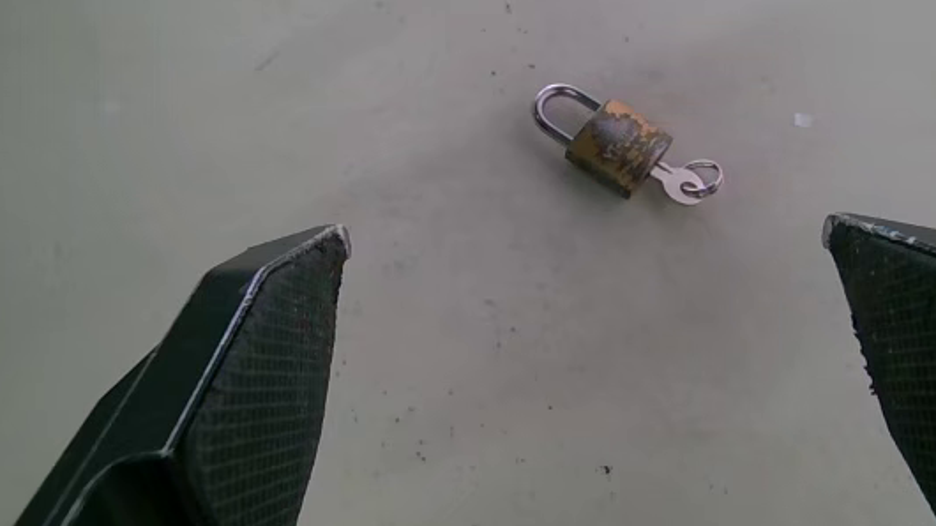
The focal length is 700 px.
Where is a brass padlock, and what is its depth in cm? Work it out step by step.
Location: (618, 149)
Endpoints: (539, 95), (700, 200)
Apparent span = sqrt((700 - 539)^2 + (200 - 95)^2) = 192 px
Real span: about 6.1 cm
Depth = focal length * real span / apparent span = 700 * 6.1 / 192 = 22.2 cm
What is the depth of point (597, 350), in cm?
18.9
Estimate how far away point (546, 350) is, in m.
0.188
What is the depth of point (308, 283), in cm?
8.6
